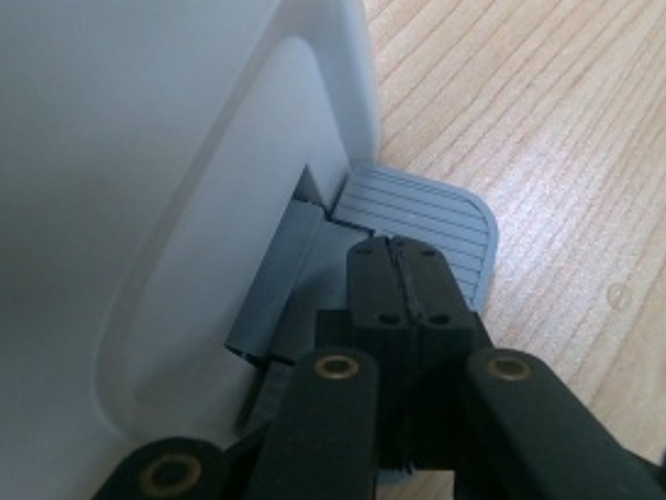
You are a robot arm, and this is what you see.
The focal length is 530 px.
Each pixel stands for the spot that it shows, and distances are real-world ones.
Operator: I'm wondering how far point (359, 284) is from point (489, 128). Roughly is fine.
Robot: about 7 cm
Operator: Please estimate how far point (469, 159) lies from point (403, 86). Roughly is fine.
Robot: about 3 cm
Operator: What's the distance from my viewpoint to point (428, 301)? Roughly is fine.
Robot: about 8 cm
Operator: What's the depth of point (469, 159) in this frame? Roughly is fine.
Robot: about 14 cm
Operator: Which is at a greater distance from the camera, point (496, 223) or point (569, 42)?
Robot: point (569, 42)
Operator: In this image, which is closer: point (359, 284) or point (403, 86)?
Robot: point (359, 284)
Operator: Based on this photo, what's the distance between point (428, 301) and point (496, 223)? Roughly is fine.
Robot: about 5 cm
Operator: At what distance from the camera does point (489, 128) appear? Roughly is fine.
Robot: about 14 cm
